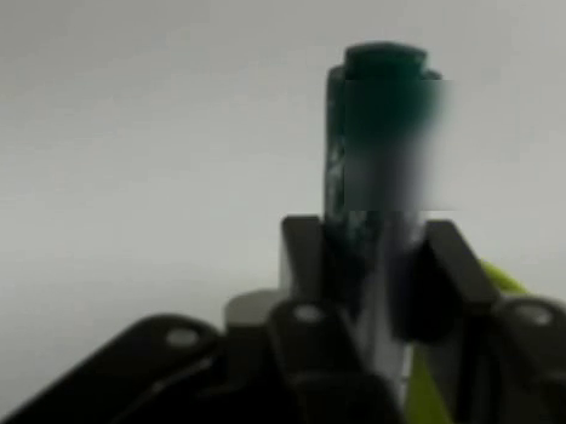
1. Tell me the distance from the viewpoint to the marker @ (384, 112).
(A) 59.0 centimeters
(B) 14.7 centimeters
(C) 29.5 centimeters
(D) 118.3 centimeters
(B)
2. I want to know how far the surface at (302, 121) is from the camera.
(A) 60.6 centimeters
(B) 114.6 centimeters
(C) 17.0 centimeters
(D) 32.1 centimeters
(D)
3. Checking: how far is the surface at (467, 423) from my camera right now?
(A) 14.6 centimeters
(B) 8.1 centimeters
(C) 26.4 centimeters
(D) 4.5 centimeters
(A)
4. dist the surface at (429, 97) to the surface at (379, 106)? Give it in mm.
9 millimeters
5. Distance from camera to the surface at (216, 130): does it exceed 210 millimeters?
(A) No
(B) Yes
(B)
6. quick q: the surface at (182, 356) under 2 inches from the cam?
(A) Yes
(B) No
(B)
